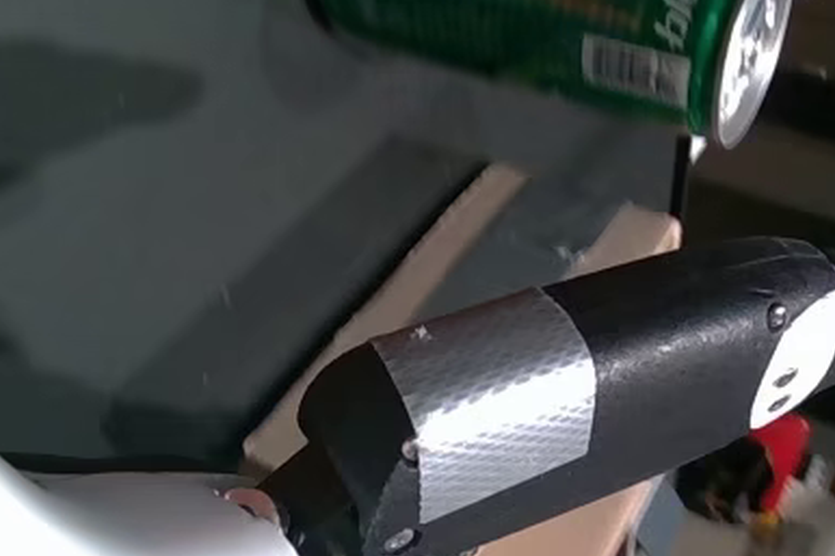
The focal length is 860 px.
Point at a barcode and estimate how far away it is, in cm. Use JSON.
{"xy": [624, 68], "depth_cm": 21.5}
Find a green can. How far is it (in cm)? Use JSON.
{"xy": [652, 16], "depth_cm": 20.6}
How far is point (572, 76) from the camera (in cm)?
22.5
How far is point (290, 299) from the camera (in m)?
0.307
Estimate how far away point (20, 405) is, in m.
0.219
